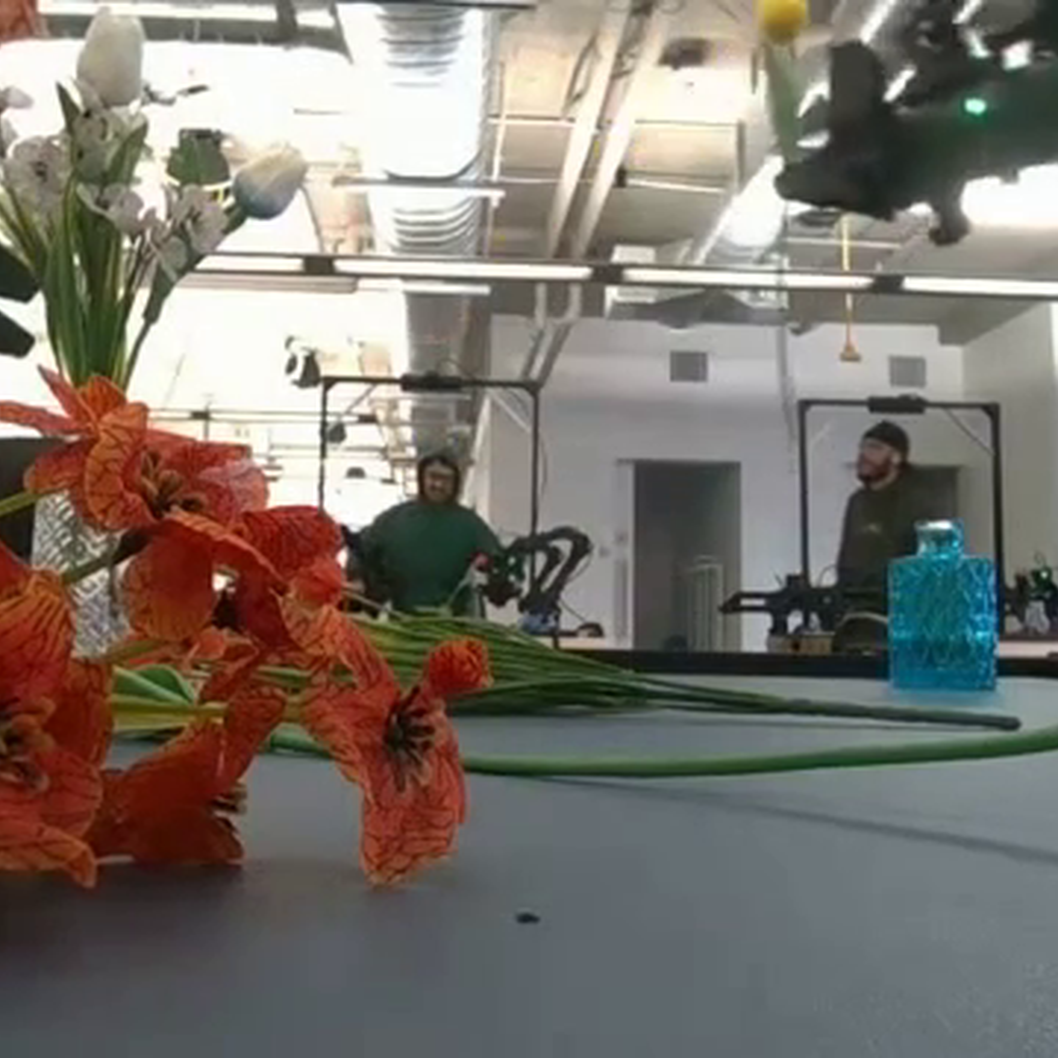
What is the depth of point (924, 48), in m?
0.556
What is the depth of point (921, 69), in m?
0.566
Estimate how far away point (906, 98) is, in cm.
56.7
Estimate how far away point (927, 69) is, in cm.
55.9
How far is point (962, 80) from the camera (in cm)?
55.8
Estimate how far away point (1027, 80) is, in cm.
51.9
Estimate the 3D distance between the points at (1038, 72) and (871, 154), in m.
0.090
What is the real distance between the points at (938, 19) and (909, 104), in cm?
4.5
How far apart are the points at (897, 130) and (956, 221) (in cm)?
9.5
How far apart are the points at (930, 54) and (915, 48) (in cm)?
1.0
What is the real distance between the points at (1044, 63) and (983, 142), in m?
0.046
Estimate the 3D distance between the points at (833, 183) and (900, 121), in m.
0.049
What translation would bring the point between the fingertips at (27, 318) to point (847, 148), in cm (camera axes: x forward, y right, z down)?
11.4, 40.5, -12.0
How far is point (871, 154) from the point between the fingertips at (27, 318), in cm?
45.4
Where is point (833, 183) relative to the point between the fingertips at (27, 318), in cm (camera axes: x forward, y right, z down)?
17.7, 42.2, -12.3
